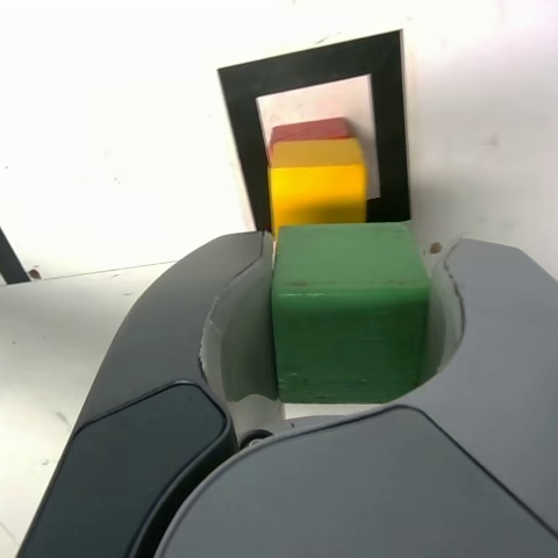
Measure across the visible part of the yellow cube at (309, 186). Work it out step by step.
Actual size ≈ 4.0 cm
Edge pixels: (269, 189), (366, 184)
Size in pixels = √((366 − 269)² + (189 − 184)²) = 97 px
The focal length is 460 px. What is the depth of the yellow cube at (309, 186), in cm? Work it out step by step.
Depth = focal length × actual size ÷ size in pixels = 460 × 4.0 ÷ 97 = 19.0 cm
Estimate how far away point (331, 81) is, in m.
0.243
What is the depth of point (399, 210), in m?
0.280
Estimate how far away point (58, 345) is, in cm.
35.6
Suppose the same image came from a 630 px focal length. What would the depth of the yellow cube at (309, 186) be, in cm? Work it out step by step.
Depth = focal length × actual size ÷ size in pixels = 630 × 4.0 ÷ 97 = 26.0 cm
